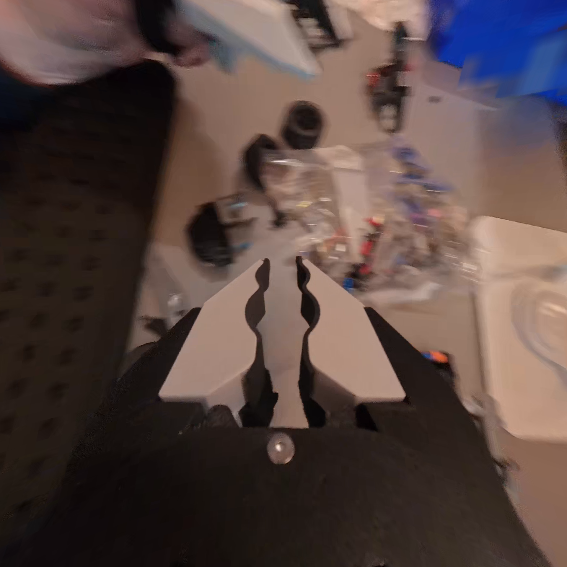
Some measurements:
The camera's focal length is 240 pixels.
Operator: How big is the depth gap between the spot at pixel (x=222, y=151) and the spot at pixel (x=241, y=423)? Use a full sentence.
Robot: With the spot at pixel (x=241, y=423) set to zero depth, the spot at pixel (x=222, y=151) sits at 4.8cm.
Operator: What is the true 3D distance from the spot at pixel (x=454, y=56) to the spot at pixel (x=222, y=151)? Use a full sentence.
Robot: A string stretched from the spot at pixel (x=454, y=56) to the spot at pixel (x=222, y=151) would measure 34.5cm.
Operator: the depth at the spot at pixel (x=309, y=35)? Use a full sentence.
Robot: In this image, the depth of the spot at pixel (x=309, y=35) is roughly 26.6cm.
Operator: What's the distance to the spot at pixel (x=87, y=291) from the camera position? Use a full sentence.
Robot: The spot at pixel (x=87, y=291) appears at a camera distance of 16.8cm.
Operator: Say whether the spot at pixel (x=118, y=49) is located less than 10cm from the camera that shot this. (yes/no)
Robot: no
